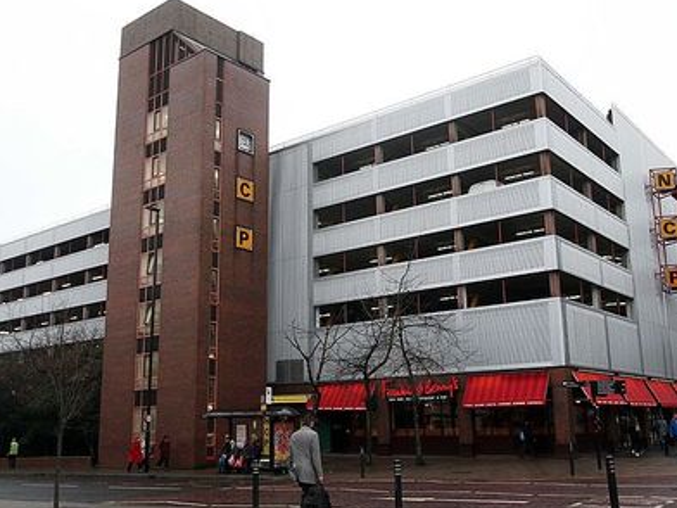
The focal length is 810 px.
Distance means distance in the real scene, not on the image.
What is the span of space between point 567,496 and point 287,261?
3244 cm

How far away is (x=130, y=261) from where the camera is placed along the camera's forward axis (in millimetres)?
48384

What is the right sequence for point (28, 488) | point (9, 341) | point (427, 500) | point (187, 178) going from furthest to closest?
point (9, 341), point (187, 178), point (28, 488), point (427, 500)

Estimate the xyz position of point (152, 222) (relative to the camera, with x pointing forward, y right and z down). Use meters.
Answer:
(48.13, -11.03, -1.90)

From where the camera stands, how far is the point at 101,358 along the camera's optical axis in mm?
53890

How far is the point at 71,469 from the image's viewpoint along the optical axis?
46.3m

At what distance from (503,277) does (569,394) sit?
6738 mm

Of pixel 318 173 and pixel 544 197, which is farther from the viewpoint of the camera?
pixel 318 173

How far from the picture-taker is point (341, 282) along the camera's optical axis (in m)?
47.5

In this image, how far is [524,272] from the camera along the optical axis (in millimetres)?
39874

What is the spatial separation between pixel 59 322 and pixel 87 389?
14.0 m

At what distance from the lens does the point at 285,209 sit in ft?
167

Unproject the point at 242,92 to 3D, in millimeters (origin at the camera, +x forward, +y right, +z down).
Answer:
(48364, -5738, -9671)

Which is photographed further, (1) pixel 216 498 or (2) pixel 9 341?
(2) pixel 9 341

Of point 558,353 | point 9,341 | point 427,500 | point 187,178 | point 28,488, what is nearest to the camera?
point 427,500

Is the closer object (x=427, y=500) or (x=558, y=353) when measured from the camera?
(x=427, y=500)

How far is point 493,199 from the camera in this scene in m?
41.7

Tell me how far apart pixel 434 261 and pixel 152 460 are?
18319mm

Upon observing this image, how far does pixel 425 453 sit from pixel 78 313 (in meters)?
34.8

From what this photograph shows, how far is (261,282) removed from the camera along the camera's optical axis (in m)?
48.1

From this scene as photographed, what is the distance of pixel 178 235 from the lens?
1788 inches

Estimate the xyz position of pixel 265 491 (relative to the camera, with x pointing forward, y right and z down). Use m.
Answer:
(24.31, -2.20, 7.12)

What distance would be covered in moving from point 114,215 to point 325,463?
70.5 feet
